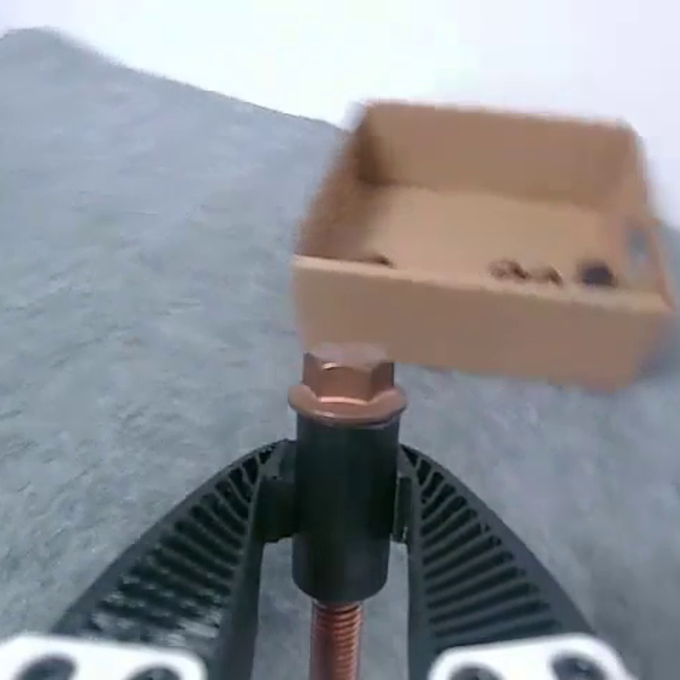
1. Which half, top or bottom, does the box at (459, 225) occupy after the frame is given a three-quarter turn clockwise?
(a) bottom
(b) top
(b)
2. Which way should the gripper drift, left or right, to steer clear of the box at (459, 225)?
(a) left
(b) right
(a)
